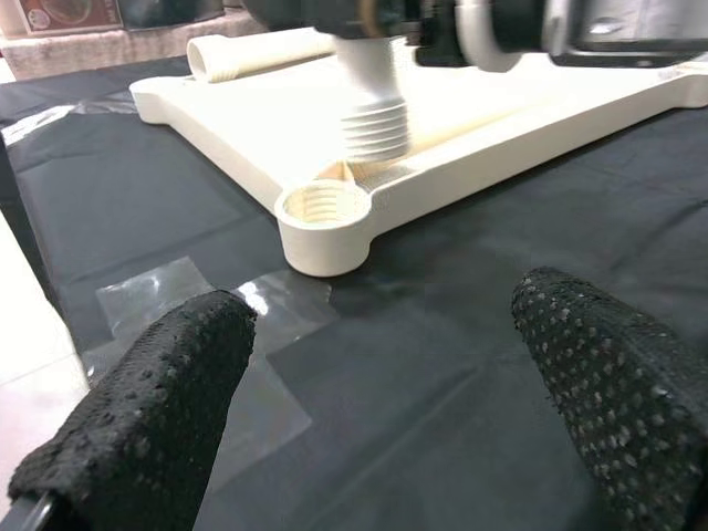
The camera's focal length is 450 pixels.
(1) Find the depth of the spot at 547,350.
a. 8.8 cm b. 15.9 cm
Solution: a.
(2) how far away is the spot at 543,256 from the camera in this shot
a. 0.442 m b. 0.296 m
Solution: b.
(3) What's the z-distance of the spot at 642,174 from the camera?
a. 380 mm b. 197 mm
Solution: a.
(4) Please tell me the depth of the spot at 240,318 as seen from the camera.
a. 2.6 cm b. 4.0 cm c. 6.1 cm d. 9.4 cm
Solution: d.
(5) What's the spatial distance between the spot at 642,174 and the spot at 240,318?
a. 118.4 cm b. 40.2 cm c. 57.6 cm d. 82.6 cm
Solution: b.
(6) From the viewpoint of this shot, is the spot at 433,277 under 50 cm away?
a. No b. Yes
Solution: b.
